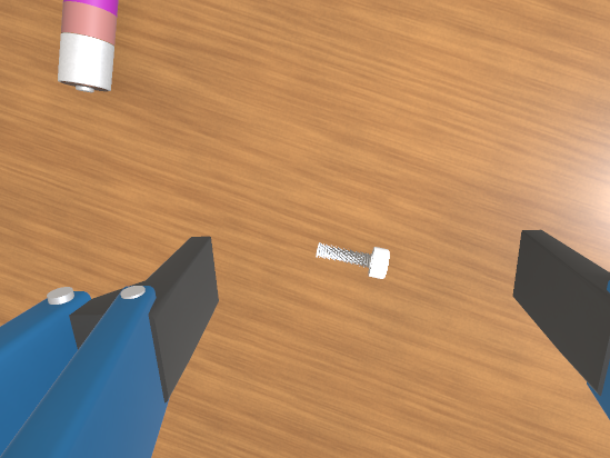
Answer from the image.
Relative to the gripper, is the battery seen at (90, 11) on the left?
yes
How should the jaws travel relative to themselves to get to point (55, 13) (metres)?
0.10 m left / 0.08 m up / 0.03 m forward
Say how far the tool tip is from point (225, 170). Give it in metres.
0.06 m
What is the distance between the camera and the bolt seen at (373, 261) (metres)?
0.12 m
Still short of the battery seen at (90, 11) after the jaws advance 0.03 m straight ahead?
no
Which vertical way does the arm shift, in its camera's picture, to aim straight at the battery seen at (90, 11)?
up
